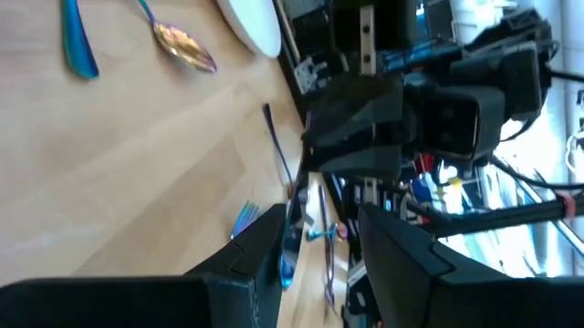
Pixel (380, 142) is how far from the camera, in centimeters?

22.0 cm

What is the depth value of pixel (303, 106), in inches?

24.0 in

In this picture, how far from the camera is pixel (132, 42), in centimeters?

23.8 cm

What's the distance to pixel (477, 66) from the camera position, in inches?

9.7 in

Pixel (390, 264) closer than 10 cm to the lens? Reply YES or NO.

YES

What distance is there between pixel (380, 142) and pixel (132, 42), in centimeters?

21.3 cm

